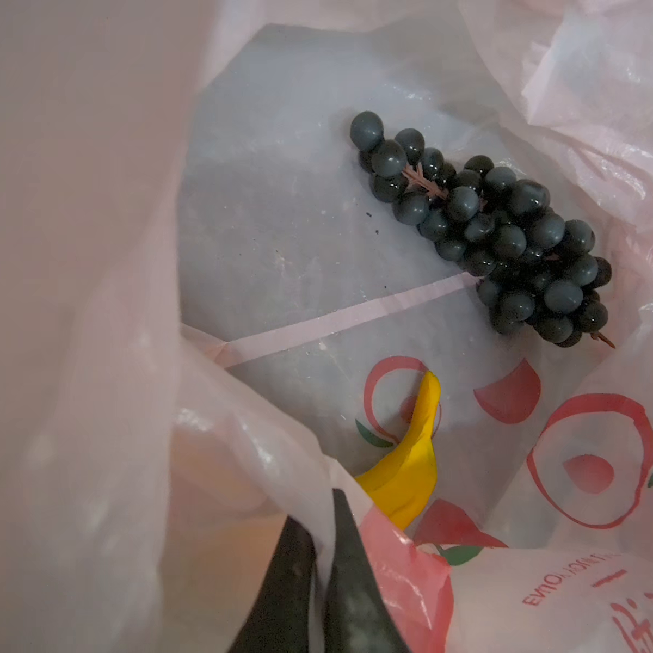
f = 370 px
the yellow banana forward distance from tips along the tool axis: 56 mm
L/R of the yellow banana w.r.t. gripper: right
